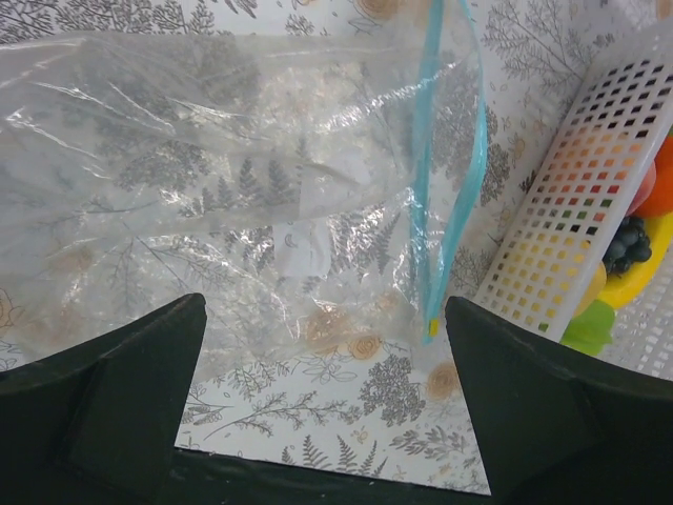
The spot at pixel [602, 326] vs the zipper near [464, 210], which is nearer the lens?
That's the zipper near [464, 210].
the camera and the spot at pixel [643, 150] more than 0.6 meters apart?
no
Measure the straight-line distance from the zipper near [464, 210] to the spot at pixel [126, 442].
About 0.250 meters, straight-line.
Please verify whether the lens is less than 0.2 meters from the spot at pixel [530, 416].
yes
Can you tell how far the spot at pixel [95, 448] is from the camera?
Its depth is about 0.081 meters.
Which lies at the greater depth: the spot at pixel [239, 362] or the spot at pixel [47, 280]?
It would be the spot at pixel [239, 362].
